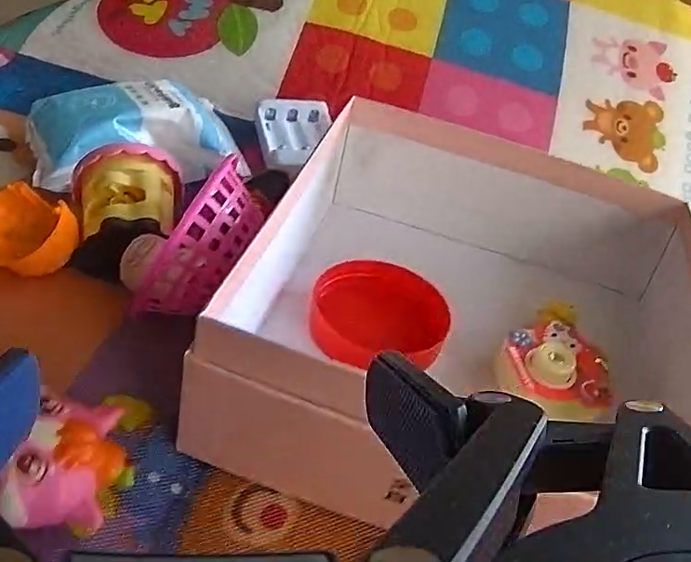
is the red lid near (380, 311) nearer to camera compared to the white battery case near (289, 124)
Yes.
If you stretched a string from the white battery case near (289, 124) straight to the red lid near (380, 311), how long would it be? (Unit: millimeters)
173 mm.
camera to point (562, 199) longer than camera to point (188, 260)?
Yes.
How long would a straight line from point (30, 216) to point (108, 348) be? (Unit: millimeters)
83 mm.
